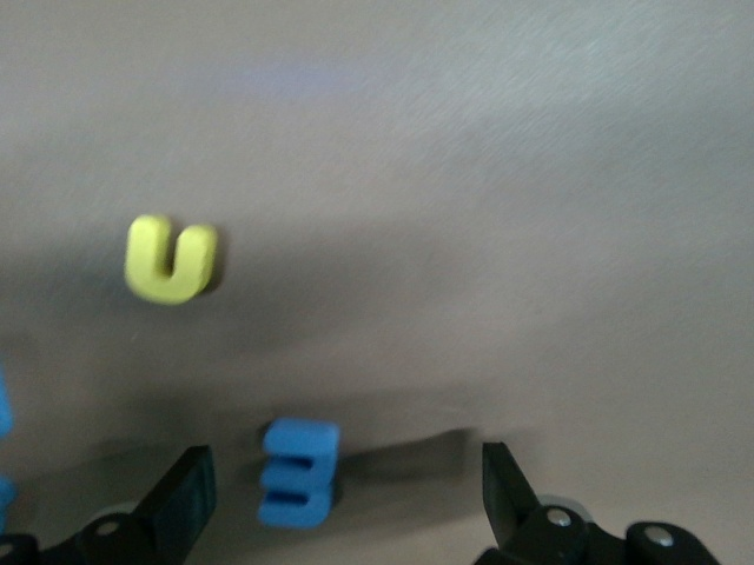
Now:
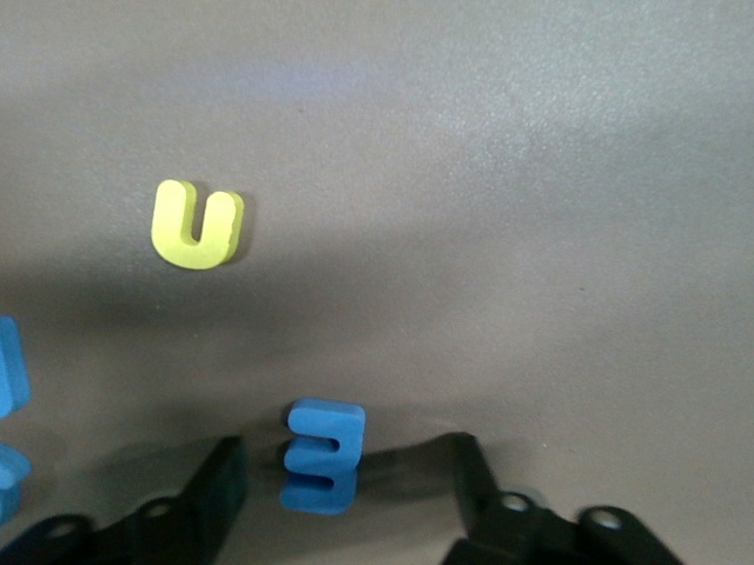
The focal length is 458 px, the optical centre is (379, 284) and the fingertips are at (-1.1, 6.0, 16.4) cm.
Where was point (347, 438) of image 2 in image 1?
[320, 458]
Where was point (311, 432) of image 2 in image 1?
[284, 454]
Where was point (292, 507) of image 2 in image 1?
[268, 522]
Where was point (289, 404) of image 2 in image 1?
[266, 419]
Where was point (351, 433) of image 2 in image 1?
[324, 453]
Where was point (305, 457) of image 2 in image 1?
[278, 477]
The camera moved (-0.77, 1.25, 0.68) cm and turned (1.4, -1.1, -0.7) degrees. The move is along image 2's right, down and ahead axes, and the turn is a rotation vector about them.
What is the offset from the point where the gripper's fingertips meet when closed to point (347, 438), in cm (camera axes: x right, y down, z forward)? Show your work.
In image 1: (320, 458)
Lens distortion: small
Without the rotation = (320, 458) rotated by (-1.4, 1.1, 0.7) degrees = (326, 470)
Disparity in y = 470 − 438 = 32 px
Pixels from centre = 470 − 284 = 186 px
Depth = (focal length × move down − pixels from centre × move ahead) ÷ disparity = (458 × 1.25 − 186 × 0.68) ÷ 32 = (572.5 − 126.48) ÷ 32 = 446.02 ÷ 32 = 13.9 cm
Right of the camera = (x − centre x) × depth ÷ focal length = (347 − 379) × 13.9 ÷ 458 = -1.0 cm
Down from the camera = (y − centre y) × depth ÷ focal length = (438 − 284) × 13.9 ÷ 458 = 4.7 cm
Offset = (right, down, depth) − fingertips = (-1.0, 4.7, 13.9) − (-1.1, 6.0, 16.4) = (0.1, -1.3, -2.5) cm
Between the fingers? maybe
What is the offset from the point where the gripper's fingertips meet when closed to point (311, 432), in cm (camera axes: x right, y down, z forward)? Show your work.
In image 1: (284, 454)
Lens distortion: small
Without the rotation = (284, 454) rotated by (-1.4, 1.1, 0.7) degrees = (290, 465)
Disparity in y = 465 − 432 = 33 px
Pixels from centre = 465 − 284 = 181 px
Depth = (focal length × move down − pixels from centre × move ahead) ÷ disparity = (458 × 1.25 − 181 × 0.68) ÷ 33 = (572.5 − 123.08) ÷ 33 = 449.42 ÷ 33 = 13.6 cm
Right of the camera = (x − centre x) × depth ÷ focal length = (311 − 379) × 13.6 ÷ 458 = -2.0 cm
Down from the camera = (y − centre y) × depth ÷ focal length = (432 − 284) × 13.6 ÷ 458 = 4.4 cm
Offset = (right, down, depth) − fingertips = (-2.0, 4.4, 13.6) − (-1.1, 6.0, 16.4) = (-0.9, -1.6, -2.8) cm
Between the fingers? no
